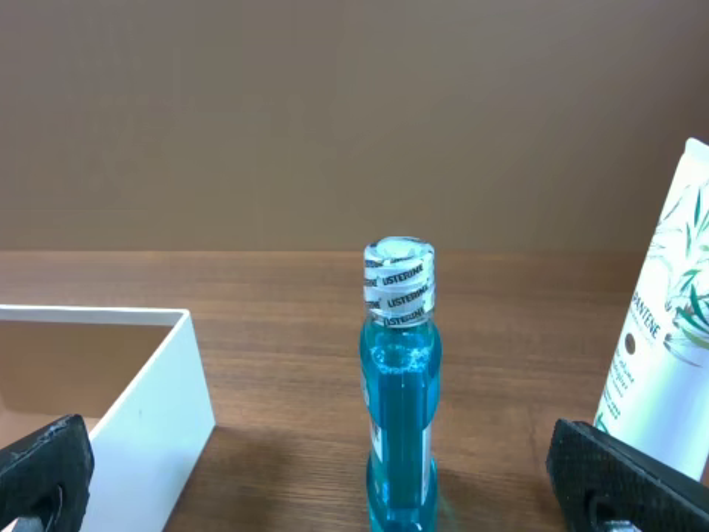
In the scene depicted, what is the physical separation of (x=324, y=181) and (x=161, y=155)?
0.214 m

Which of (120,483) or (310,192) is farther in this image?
(310,192)

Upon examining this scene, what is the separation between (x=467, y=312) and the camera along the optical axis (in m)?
0.488

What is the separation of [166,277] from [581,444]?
57.9 centimetres

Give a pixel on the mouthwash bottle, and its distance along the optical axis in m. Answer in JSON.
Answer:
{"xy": [398, 392], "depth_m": 0.201}

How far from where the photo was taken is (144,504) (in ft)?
0.833

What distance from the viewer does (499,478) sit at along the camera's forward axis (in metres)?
0.308

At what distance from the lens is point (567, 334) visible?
0.447m

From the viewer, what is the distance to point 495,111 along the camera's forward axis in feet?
1.771

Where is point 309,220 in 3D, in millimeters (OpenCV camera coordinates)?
(-59, -59, 626)

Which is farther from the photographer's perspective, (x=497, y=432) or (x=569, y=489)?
(x=497, y=432)

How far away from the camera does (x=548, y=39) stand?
500mm

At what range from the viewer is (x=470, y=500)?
29.4cm

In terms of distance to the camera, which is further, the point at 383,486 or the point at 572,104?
the point at 572,104

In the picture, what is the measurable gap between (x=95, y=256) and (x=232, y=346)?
343 millimetres

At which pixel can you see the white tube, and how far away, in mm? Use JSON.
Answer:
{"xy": [694, 319], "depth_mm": 183}

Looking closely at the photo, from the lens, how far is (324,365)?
16.59 inches

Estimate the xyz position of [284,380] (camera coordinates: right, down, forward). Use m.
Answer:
(-0.060, 0.097, 0.404)

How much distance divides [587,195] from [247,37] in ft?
1.417
